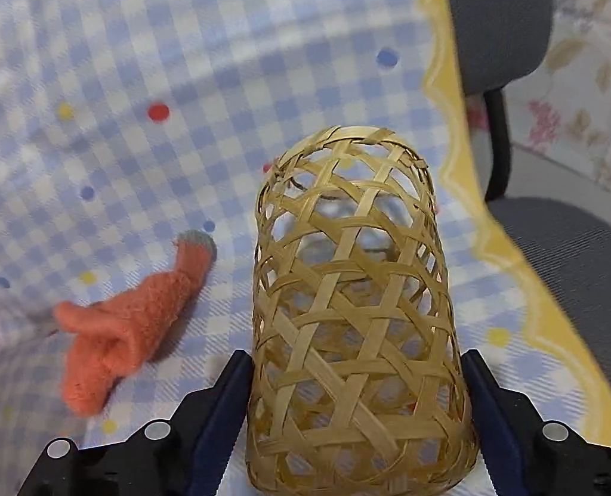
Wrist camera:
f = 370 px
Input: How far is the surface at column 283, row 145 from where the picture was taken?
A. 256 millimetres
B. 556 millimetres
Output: A.
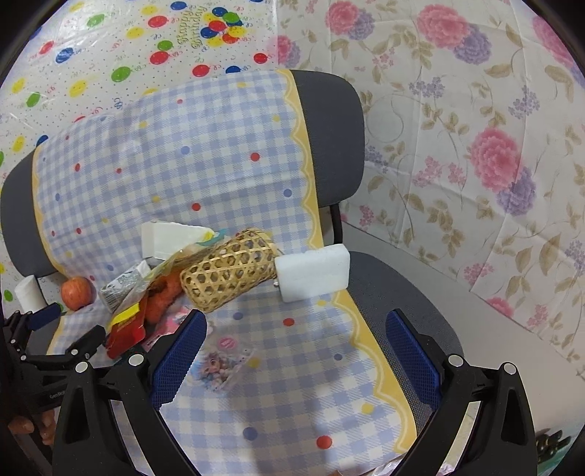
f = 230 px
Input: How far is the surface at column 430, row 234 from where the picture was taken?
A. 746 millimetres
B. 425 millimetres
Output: B.
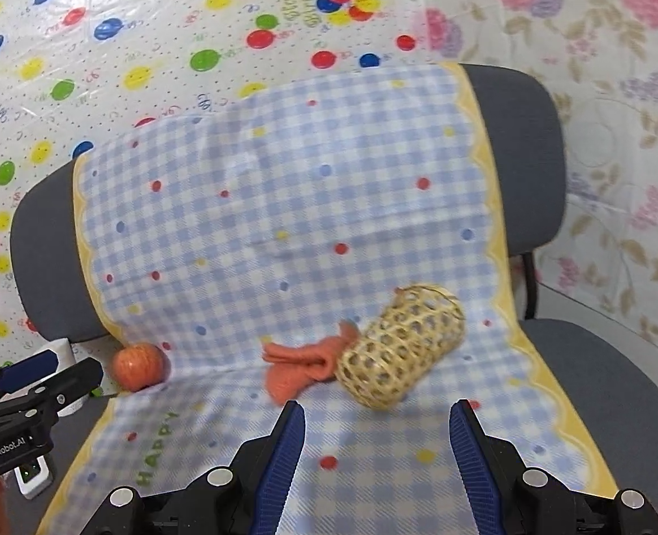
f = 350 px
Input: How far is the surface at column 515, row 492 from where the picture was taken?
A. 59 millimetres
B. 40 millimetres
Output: A.
